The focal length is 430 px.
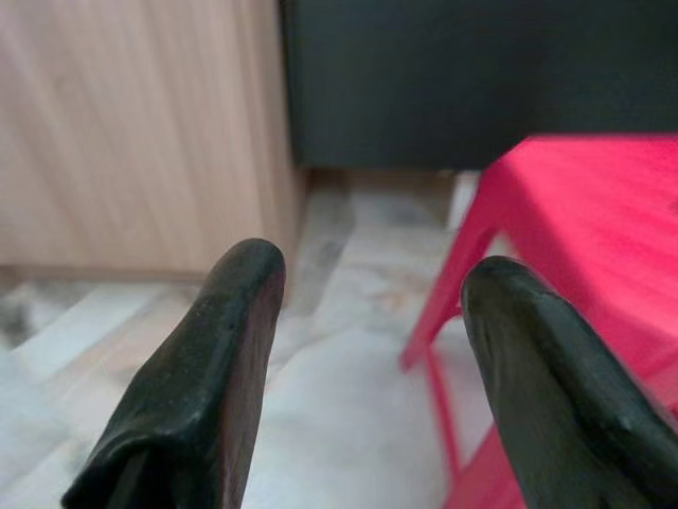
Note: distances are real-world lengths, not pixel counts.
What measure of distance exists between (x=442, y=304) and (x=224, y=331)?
0.566 metres

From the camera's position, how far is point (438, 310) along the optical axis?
622 mm

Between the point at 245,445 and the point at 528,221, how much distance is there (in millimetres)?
366

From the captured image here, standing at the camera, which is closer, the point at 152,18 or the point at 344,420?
the point at 152,18

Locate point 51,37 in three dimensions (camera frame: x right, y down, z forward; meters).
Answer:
(-0.357, -0.265, 0.526)

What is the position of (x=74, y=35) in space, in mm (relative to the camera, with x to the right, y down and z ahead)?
(-327, -266, 523)

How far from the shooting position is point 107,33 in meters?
0.519

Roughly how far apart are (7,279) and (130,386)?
1030mm

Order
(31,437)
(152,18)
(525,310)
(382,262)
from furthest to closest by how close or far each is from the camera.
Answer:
(382,262)
(31,437)
(152,18)
(525,310)

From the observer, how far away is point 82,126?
607mm

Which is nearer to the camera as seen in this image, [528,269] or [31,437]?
[528,269]

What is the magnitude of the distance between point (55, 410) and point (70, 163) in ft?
1.305

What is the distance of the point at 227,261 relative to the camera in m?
0.092

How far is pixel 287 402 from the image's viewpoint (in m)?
0.715

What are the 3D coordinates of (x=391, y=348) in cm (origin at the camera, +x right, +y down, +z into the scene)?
(9.1, 17.6, 80.0)

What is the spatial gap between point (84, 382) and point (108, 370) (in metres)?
0.040

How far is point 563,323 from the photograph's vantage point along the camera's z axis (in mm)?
69

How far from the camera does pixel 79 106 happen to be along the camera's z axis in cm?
58.6

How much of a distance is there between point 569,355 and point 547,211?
0.337 metres

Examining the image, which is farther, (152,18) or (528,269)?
(152,18)

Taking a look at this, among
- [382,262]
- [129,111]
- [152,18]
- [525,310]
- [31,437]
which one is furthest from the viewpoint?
[382,262]

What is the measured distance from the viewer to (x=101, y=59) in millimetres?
542

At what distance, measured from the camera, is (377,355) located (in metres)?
0.788
